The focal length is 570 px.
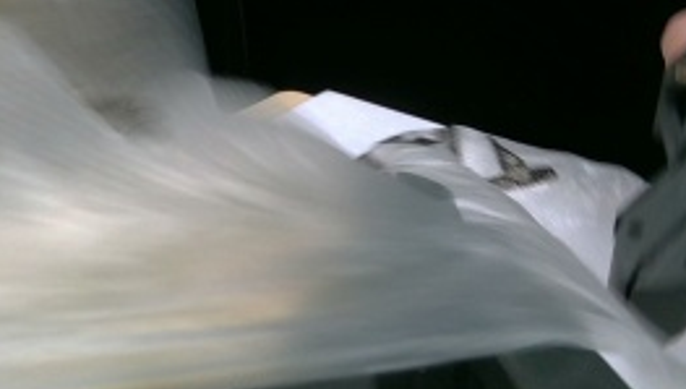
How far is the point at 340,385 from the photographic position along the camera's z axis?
0.060 metres

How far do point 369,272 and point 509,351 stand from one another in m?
0.027

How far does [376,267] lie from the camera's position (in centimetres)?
8.7

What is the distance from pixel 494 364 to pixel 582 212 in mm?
425

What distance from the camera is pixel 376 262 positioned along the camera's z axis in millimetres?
88

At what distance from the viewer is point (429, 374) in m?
0.071

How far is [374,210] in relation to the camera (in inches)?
4.06

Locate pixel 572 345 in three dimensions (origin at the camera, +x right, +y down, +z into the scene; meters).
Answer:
(0.026, 0.017, 0.065)

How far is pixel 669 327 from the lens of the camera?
121 mm

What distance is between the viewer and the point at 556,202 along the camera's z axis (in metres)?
0.460

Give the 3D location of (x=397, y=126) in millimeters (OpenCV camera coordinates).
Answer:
(54, -67, 563)

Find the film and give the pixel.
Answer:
[110, 264]

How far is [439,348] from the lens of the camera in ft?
0.227
